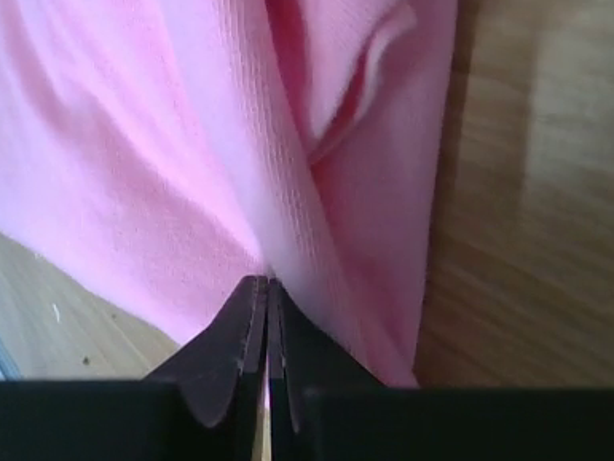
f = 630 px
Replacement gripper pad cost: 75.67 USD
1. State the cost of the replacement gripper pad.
75.67 USD
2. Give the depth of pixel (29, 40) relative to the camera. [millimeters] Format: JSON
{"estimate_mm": 204}
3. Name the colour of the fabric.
The fabric is pink.
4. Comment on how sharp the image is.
The image is soft and somewhat blurry, with little fine detail.
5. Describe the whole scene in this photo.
A piece of soft pink fabric lies loosely folded on a surface that looks like wood. The dark gripper reaches in from the bottom edge, with its tip against the fabric.
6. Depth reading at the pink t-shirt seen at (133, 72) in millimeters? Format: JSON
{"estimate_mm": 158}
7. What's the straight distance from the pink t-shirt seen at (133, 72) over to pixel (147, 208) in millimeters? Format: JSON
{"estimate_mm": 37}
